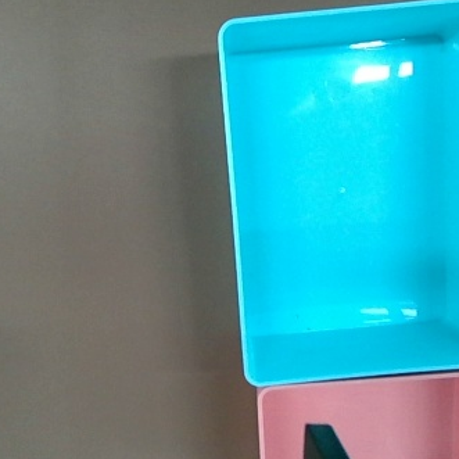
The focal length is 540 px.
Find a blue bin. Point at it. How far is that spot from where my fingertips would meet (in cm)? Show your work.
Where the fingertips would meet: at (151, 436), depth ~ 16.4 cm
Blue bin: at (369, 114), depth ~ 54.8 cm
Ahead = object depth - fingertip depth = 54.8 - 16.4 = 38.4 cm
Right of the fingertips ~ 19.8 cm
Down from the fingertips ~ -18.9 cm
Total distance = sqrt(ahead**2 + right**2 + down**2) = sqrt(38.4**2 + 19.8**2 + (-18.9)**2) = 47.2 cm
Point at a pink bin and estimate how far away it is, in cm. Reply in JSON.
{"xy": [427, 436], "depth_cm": 60.3}
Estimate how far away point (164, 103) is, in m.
0.550
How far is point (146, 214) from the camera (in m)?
0.569
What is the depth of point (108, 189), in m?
0.565
